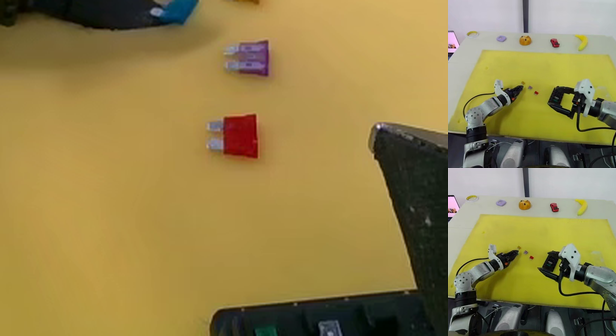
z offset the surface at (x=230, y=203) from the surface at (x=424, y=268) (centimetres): 13
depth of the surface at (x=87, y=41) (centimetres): 27
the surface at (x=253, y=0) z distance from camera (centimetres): 29
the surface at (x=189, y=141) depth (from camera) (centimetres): 24
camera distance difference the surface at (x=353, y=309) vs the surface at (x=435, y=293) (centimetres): 9
